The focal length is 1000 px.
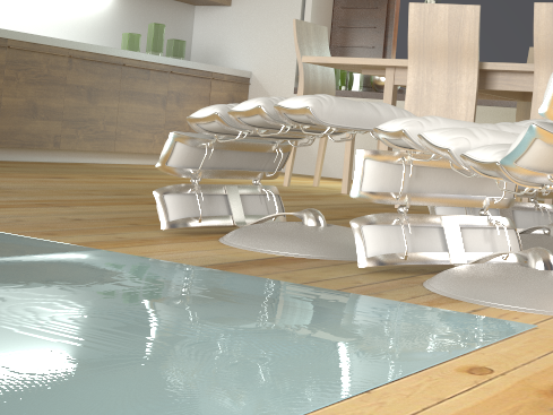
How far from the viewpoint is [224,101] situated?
26.4 feet

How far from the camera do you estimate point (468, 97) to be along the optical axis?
482 centimetres

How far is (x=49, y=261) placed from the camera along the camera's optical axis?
225 cm

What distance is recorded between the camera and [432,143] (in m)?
2.23

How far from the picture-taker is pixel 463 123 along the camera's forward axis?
7.99 ft

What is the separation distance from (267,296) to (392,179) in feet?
2.05

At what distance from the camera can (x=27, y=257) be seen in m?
2.29

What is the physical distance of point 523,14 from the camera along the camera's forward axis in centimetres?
743

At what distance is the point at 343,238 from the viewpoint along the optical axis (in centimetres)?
278

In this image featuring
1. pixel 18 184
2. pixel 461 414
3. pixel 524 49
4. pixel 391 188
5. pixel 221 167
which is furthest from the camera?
pixel 524 49

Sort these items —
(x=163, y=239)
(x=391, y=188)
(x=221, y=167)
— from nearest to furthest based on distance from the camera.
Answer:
(x=391, y=188) < (x=163, y=239) < (x=221, y=167)

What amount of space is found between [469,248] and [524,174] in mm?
586

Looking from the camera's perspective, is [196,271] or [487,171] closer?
[487,171]

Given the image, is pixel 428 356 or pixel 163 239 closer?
pixel 428 356

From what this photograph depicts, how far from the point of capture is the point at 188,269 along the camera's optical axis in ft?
7.51

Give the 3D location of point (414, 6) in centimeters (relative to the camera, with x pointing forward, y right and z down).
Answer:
(482, 68, -99)

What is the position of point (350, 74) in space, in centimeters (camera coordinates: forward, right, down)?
(797, 59, -107)

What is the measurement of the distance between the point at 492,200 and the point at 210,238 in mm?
829

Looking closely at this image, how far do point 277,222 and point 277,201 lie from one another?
0.35 m

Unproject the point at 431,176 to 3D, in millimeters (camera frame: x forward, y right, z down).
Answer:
(2556, 397, -78)

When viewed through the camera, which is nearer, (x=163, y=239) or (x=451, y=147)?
(x=451, y=147)

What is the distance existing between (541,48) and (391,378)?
11.1 ft

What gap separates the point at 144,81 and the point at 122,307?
5.57m
